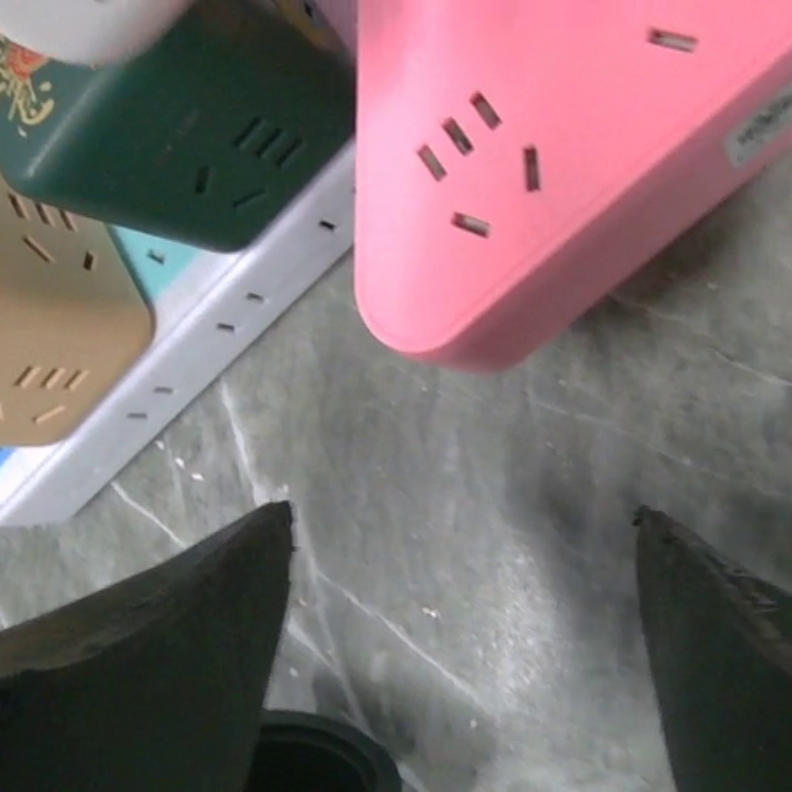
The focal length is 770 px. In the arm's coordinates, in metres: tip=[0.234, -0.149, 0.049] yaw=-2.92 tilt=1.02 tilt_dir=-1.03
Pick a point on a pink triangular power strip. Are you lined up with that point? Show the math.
Pink triangular power strip: at (566, 122)
Spot straight below the gripper: (545, 510)
Gap right in the image ≈ 0.030 m
Gap up in the image ≈ 0.064 m
Image right, in the arm's axes = (cos(yaw), sin(yaw)) = (cos(-2.92), sin(-2.92)) = (-0.976, -0.220)
Image up, in the arm's axes = (-sin(yaw), cos(yaw)) = (0.220, -0.976)
Move = gap right × image right + gap up × image up = 0.030 × (-0.976, -0.220) + 0.064 × (0.220, -0.976) = (-0.015, -0.069) m
Goal = tip + move = (0.234, -0.149) + (-0.015, -0.069) = (0.219, -0.218) m
Length of the move = √((-0.015)² + (-0.069)²) = 0.071 m
Lined up (within 0.02 m)? 0.071 ≥ 0.02, so no
